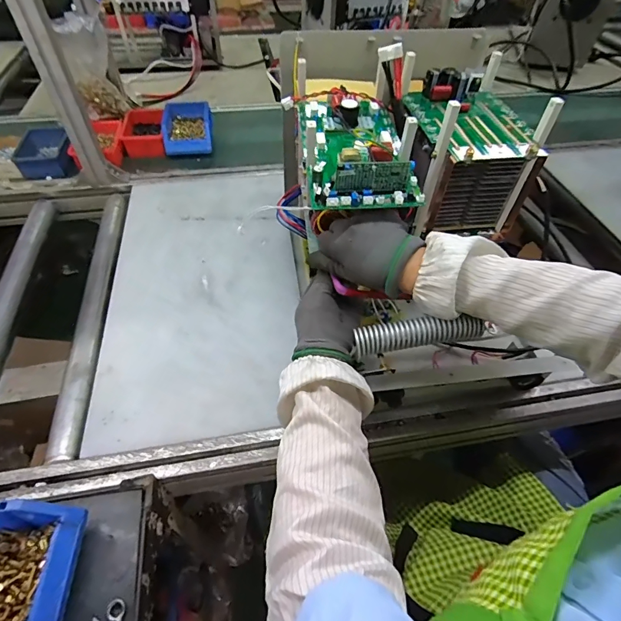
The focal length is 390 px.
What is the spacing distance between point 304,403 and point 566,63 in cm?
162.6

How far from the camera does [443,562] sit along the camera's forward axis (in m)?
0.50

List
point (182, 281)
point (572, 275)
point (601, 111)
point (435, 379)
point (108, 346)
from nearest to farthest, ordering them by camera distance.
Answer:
point (572, 275) < point (435, 379) < point (108, 346) < point (182, 281) < point (601, 111)

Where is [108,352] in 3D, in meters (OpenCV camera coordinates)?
(-0.289, 0.060, 0.560)

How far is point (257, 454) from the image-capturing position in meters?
0.48

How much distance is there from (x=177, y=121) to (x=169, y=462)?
0.82 meters

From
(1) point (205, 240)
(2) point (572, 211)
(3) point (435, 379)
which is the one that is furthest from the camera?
(2) point (572, 211)

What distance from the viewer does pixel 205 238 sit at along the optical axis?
2.430 ft

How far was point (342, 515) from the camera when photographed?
30.8 centimetres

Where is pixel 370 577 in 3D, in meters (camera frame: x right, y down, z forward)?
(0.042, 0.187, 0.273)

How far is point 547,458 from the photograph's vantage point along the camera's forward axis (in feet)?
2.13

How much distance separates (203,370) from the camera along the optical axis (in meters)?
0.55

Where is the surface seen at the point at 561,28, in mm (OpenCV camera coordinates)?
(828, -931, 1291)

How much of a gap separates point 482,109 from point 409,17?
3.485 feet

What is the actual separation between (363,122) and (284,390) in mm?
361

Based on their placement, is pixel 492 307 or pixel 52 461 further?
pixel 52 461

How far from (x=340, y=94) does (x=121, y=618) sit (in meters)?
0.64

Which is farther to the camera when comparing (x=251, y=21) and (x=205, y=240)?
(x=251, y=21)

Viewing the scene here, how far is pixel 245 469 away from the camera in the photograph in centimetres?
49.4

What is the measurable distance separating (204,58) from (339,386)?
127.8cm

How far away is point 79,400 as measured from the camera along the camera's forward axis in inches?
21.42

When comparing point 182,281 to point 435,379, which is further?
point 182,281

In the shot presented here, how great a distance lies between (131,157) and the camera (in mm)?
897
